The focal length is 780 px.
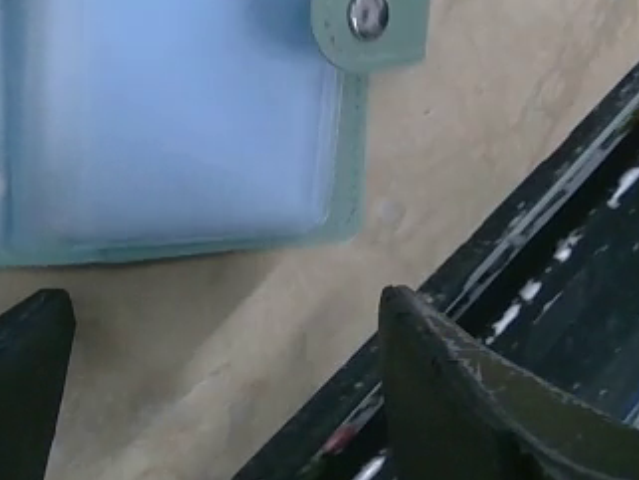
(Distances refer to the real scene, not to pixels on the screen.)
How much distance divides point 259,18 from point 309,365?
0.082m

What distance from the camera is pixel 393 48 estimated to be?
167 millimetres

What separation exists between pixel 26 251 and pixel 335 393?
0.279 ft

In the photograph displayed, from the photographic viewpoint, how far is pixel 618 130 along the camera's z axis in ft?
0.732

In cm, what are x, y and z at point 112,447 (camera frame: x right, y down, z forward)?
(-4.4, 4.4, 16.5)

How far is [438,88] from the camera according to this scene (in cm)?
18.5

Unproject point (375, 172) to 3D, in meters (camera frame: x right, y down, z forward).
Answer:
(0.013, -0.016, 0.182)

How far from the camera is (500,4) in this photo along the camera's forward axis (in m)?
0.188

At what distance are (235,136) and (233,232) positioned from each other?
21 mm

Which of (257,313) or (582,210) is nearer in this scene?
(257,313)

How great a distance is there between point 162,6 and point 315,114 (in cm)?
4.3

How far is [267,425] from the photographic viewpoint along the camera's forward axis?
186 millimetres

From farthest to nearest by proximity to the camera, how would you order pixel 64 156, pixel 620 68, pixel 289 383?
1. pixel 620 68
2. pixel 289 383
3. pixel 64 156

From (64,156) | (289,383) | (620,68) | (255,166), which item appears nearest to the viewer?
(64,156)

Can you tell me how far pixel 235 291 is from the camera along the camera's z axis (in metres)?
0.171

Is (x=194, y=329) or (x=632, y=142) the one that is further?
(x=632, y=142)

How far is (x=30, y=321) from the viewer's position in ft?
0.396

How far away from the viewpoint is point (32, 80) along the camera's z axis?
0.432 feet

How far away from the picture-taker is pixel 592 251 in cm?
22.4

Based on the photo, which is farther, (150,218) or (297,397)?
(297,397)

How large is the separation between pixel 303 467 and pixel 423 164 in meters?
0.079

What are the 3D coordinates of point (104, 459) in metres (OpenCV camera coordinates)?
(-0.046, 0.046, 0.165)

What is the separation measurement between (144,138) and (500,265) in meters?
0.107
